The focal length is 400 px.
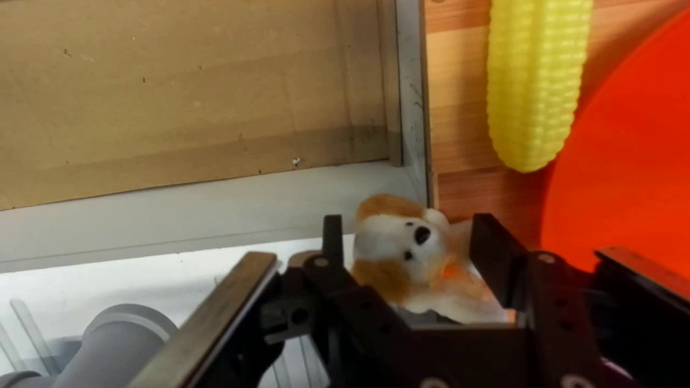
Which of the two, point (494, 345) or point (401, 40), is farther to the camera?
point (401, 40)

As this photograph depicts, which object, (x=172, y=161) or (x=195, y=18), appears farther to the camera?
(x=172, y=161)

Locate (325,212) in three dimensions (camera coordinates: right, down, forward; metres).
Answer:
(-0.011, 0.010, 0.225)

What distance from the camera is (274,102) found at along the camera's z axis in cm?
26.5

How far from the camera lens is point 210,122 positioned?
0.888 ft

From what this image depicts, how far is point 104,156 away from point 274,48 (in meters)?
0.144

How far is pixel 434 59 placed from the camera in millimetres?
158

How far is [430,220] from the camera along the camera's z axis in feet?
0.572

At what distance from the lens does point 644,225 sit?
0.173 m

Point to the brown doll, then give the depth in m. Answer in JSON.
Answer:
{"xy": [421, 264], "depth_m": 0.165}

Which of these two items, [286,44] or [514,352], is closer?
[514,352]

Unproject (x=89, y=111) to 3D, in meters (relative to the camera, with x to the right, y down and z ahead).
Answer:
(-0.171, -0.056, 0.266)

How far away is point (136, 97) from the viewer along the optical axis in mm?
263

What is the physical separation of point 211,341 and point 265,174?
208mm

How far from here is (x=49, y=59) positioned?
25.2 cm

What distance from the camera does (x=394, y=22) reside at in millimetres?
239

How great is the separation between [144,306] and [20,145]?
16.5 cm

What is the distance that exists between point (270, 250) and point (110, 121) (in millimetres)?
161
